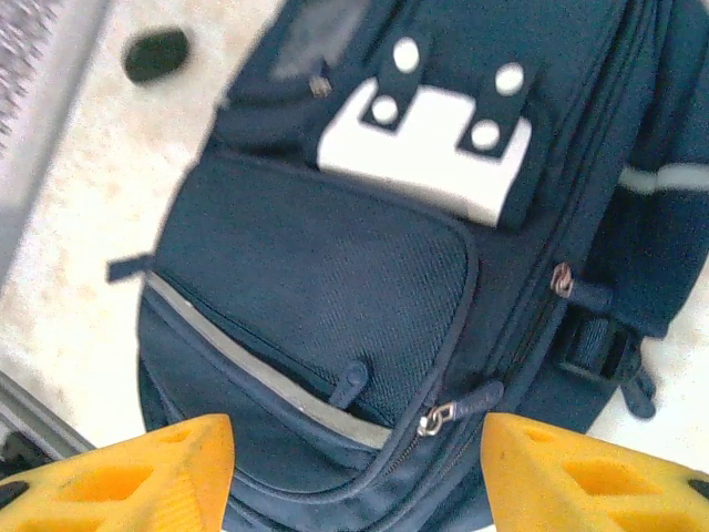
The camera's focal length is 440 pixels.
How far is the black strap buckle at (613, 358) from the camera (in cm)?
22.4
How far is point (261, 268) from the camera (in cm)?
25.1
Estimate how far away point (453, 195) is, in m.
0.218
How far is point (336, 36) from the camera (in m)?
0.311
